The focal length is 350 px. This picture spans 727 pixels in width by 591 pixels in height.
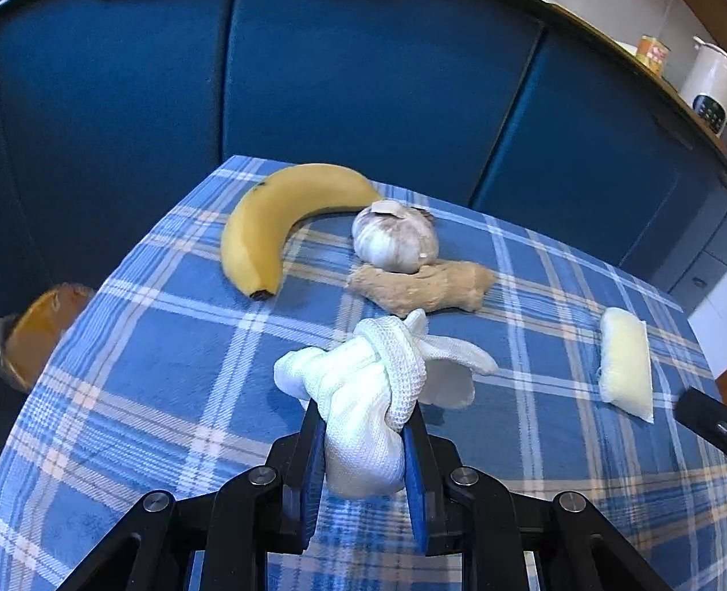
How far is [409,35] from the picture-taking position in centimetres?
33.5

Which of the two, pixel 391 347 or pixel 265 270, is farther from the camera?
pixel 265 270

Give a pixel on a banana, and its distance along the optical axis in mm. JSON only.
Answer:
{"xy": [277, 223], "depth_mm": 202}

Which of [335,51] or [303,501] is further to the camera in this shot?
[335,51]

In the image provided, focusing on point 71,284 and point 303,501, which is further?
point 71,284

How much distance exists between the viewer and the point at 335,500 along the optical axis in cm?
12.3

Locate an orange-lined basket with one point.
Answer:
(33,332)

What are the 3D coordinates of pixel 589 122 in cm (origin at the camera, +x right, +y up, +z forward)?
(35.0, 27.7, 42.4)

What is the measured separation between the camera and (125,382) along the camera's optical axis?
0.442 ft

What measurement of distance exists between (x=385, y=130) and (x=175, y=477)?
17.32 inches

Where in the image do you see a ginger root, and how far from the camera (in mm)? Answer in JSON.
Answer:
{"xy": [424, 285], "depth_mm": 196}

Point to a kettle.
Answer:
[716,82]

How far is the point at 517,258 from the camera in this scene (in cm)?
26.7

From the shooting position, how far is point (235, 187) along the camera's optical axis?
265 millimetres

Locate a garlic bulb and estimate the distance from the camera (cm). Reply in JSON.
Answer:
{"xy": [395, 234], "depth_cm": 20.7}

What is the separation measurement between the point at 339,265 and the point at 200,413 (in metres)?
0.12

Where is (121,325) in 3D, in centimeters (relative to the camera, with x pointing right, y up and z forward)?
(-12.7, -1.4, 15.5)

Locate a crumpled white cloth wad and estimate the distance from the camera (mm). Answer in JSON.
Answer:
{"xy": [368, 400], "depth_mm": 98}

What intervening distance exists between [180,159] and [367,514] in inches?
18.15

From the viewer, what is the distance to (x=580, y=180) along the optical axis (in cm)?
50.7

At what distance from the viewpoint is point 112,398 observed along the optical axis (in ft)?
0.42

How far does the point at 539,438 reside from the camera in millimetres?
159

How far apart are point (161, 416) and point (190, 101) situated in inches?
15.30
